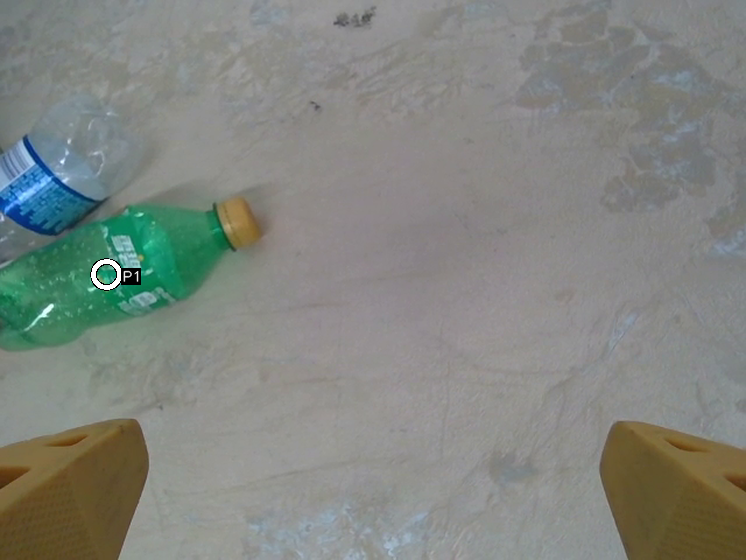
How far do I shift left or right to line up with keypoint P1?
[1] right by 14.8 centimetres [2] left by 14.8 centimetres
2

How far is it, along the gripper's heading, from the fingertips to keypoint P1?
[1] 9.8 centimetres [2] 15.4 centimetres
2

